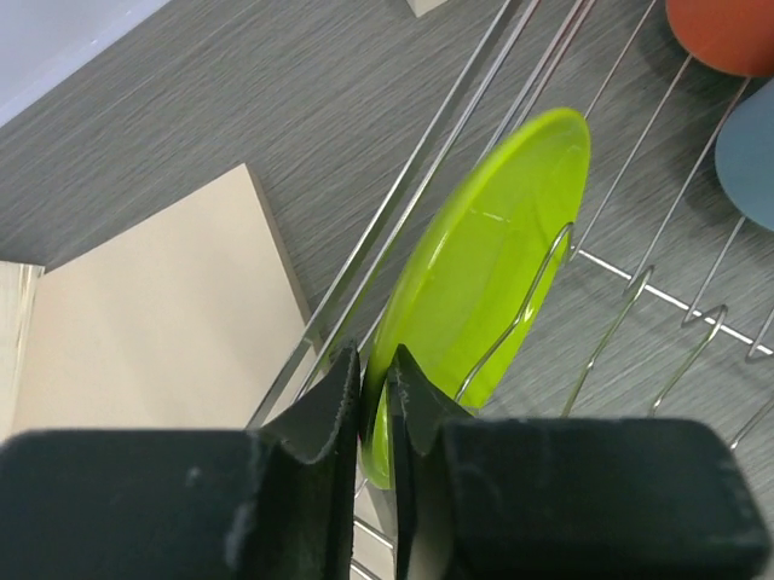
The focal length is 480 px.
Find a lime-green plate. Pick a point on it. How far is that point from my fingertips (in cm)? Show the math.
Where the fingertips would meet: at (377, 350), depth ≈ 14.9 cm
Lime-green plate: at (484, 266), depth ≈ 19.9 cm
Forward = object depth - fingertip depth = 19.9 - 14.9 = 5.0 cm
Right of the fingertips ≈ 4.4 cm
Down from the fingertips ≈ -2.9 cm
Total distance = √(forward² + right² + down²) = √(5.0² + 4.4² + (-2.9)²) = 7.3 cm
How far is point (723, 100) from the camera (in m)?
0.260
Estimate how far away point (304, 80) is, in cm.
30.4
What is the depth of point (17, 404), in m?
0.306
